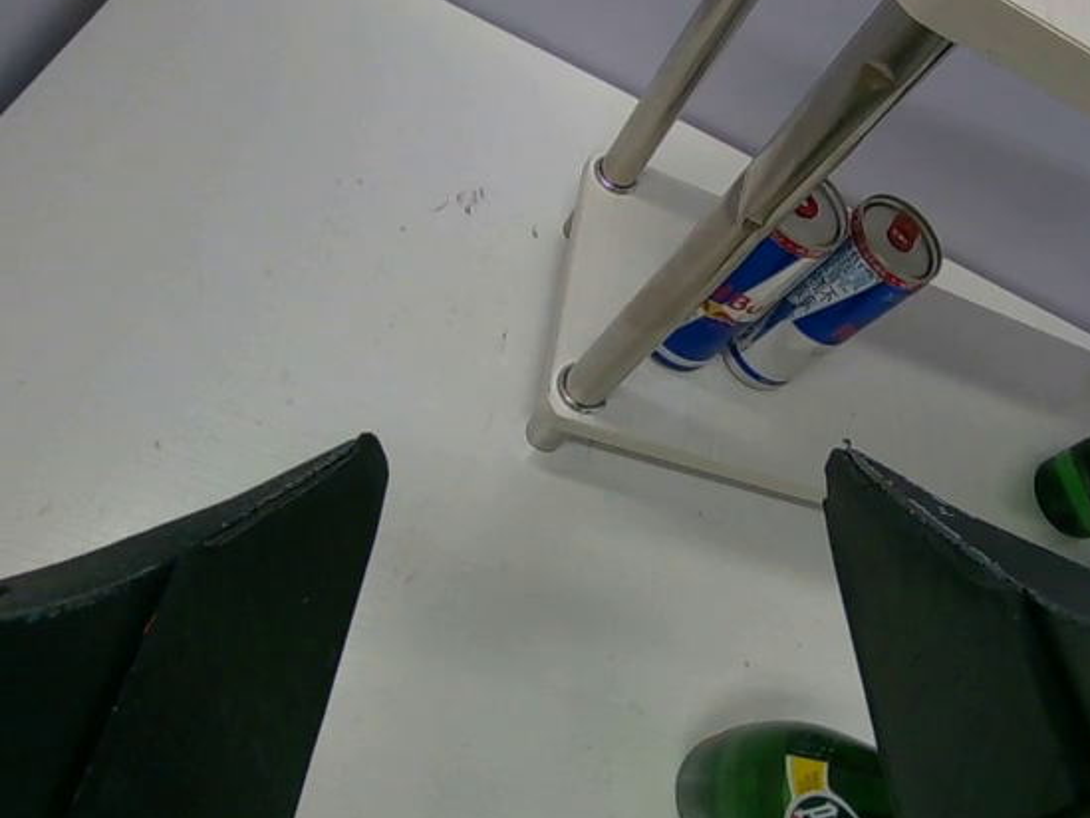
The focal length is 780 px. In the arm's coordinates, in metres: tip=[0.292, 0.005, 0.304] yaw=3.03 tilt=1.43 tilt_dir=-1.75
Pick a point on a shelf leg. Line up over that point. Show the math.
Shelf leg: pixel (888, 56)
Spot straight below the gripper: (368, 676)
Gap right in the picture ≈ 0.076 m
Gap up in the picture ≈ 0.133 m
Picture right, in the arm's axes = (cos(yaw), sin(yaw)) = (cos(3.03), sin(3.03)) = (-0.994, 0.111)
Picture up, in the arm's axes = (-sin(yaw), cos(yaw)) = (-0.111, -0.994)
Move = gap right × picture right + gap up × picture up = 0.076 × (-0.994, 0.111) + 0.133 × (-0.111, -0.994) = (-0.090, -0.124) m
New position = tip + move = (0.292, 0.005) + (-0.090, -0.124) = (0.202, -0.119) m
Distance to move = √((-0.090)² + (-0.124)²) = 0.153 m
Lined up to begin with (within 0.02 m)? 0.153 ≥ 0.02, so no
